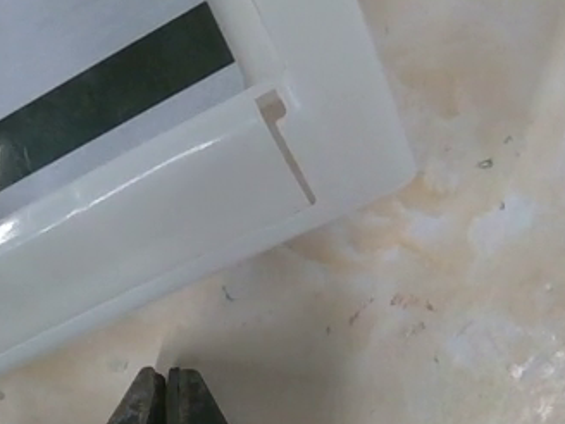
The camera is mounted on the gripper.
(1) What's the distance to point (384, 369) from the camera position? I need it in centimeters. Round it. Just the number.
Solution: 15
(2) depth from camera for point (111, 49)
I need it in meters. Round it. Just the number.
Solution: 0.15
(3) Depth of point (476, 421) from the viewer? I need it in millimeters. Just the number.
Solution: 144
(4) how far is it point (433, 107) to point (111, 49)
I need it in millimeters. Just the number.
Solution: 63
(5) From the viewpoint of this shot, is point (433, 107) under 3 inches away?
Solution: No.
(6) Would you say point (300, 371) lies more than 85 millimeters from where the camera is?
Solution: Yes.
